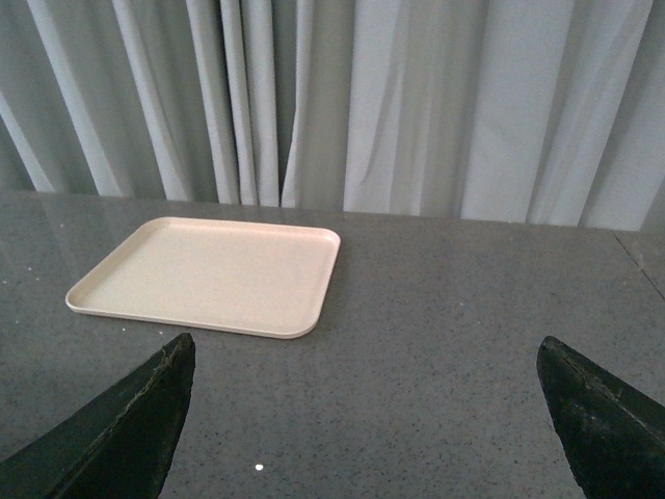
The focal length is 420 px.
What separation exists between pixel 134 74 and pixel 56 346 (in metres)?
0.409

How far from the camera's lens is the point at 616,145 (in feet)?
1.850

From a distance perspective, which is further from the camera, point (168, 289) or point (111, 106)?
point (111, 106)

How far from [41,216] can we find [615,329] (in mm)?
847

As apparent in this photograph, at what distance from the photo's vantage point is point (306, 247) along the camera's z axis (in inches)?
23.53

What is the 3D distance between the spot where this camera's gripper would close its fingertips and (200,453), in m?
0.294

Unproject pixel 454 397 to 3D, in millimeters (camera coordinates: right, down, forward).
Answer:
(112, 132, 379)

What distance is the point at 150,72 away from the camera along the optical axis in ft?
1.999

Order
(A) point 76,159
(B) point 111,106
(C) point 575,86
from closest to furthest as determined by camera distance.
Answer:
(C) point 575,86
(B) point 111,106
(A) point 76,159

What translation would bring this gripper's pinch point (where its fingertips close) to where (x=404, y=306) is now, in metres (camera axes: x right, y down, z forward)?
(0.077, 0.038, 0.387)

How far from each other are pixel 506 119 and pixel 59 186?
783 mm

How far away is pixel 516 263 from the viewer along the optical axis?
565 mm

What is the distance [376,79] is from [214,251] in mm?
324

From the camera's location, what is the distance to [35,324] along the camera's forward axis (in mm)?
461

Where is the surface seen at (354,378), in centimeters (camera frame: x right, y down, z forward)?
(2.1, 12.0, 39.8)

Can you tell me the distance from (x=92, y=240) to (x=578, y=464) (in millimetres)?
679

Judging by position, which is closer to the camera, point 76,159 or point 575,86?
point 575,86

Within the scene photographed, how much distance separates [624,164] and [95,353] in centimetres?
70.9

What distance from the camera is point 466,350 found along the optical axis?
42.8 centimetres

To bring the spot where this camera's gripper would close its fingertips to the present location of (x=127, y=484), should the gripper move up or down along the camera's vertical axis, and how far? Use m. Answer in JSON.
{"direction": "down", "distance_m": 0.018}

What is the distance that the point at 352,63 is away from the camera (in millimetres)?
556

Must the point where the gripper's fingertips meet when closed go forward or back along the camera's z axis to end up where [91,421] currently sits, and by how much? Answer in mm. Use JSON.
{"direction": "back", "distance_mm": 32}

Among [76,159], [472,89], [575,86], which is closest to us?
[575,86]

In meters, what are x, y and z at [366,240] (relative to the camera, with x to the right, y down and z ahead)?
(0.050, -0.020, 0.618)

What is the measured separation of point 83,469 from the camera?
6.1cm

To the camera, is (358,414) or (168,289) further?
(168,289)

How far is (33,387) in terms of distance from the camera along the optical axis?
15.33 inches
